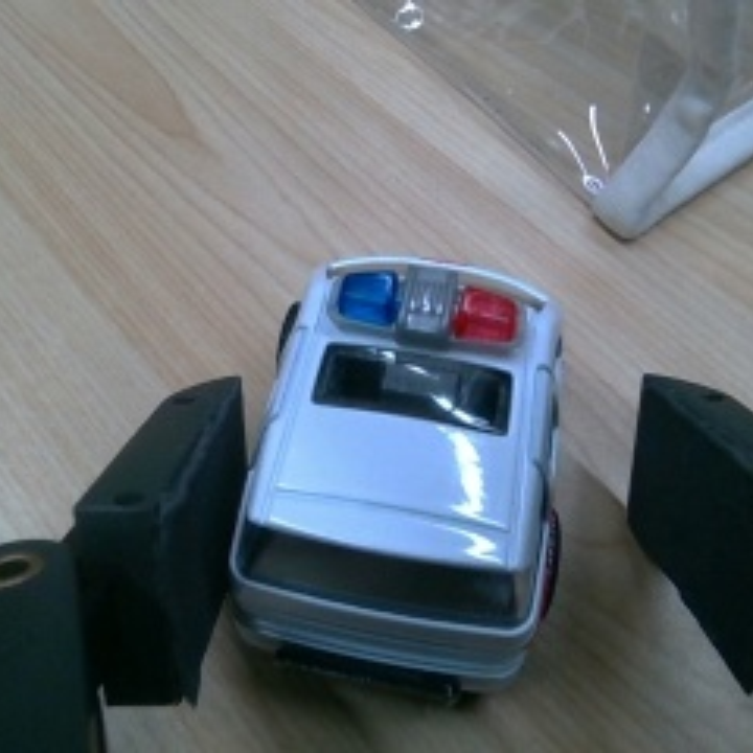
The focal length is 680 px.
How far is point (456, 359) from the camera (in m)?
0.09
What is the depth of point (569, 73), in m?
0.16
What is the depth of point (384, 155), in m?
0.15
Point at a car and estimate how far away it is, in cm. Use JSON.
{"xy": [396, 550], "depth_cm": 7.7}
